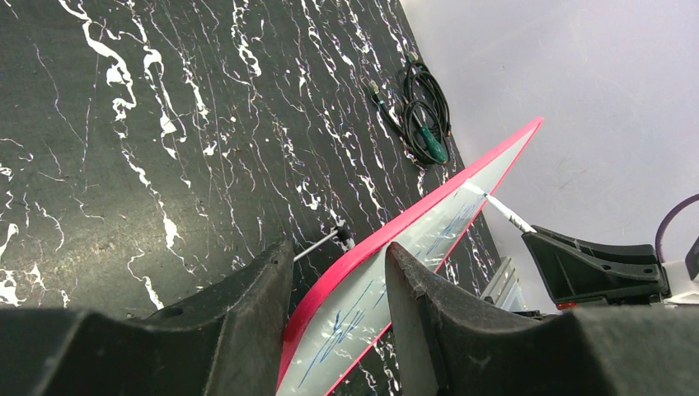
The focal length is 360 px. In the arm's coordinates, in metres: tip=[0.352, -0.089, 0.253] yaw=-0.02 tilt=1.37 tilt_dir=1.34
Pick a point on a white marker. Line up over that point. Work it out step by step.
White marker: pixel (520, 223)
Spot straight below the gripper: (337, 244)
Gap right in the picture ≈ 0.311 m
Gap up in the picture ≈ 0.093 m
Picture right, in the arm's axes = (cos(yaw), sin(yaw)) = (cos(-0.02), sin(-0.02)) = (1.000, -0.020)
Picture up, in the arm's axes = (-sin(yaw), cos(yaw)) = (0.020, 1.000)
Move = gap right × picture right + gap up × picture up = 0.311 × (1.000, -0.020) + 0.093 × (0.020, 1.000) = (0.313, 0.087) m
Target = tip + move = (0.352, -0.089) + (0.313, 0.087) = (0.665, -0.002) m
Distance to move = √(0.313² + 0.087²) = 0.325 m
Lined up to begin with (within 0.02 m)? 0.325 ≥ 0.02, so no
